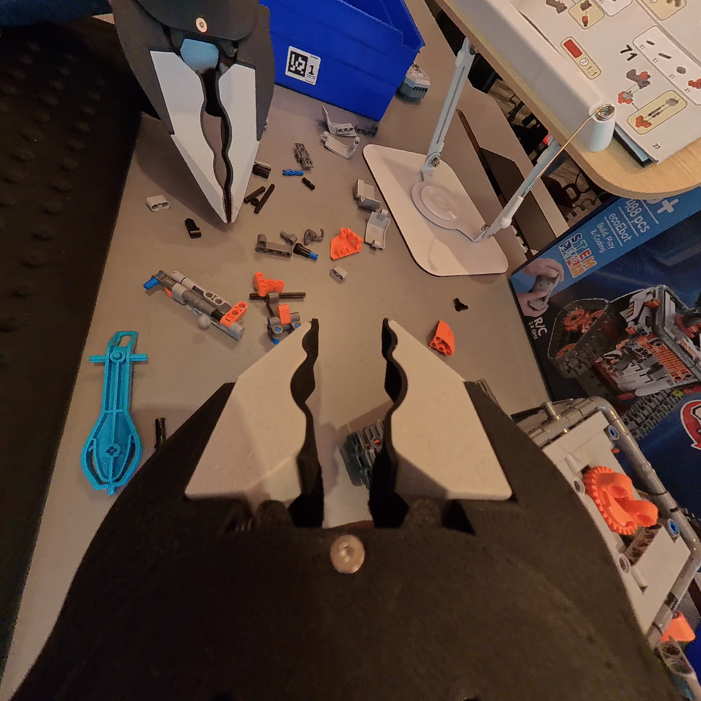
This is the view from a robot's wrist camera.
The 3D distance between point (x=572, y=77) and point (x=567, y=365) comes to twenty-five centimetres.
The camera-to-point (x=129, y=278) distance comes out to twenty-one centimetres.
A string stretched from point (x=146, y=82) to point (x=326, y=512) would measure thirty centimetres.
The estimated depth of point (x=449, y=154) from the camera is fifty centimetres.
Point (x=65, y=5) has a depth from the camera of twenty-three centimetres.
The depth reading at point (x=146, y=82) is eighteen centimetres.
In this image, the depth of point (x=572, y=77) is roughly twenty-two centimetres.
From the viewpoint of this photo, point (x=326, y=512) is twenty centimetres away.
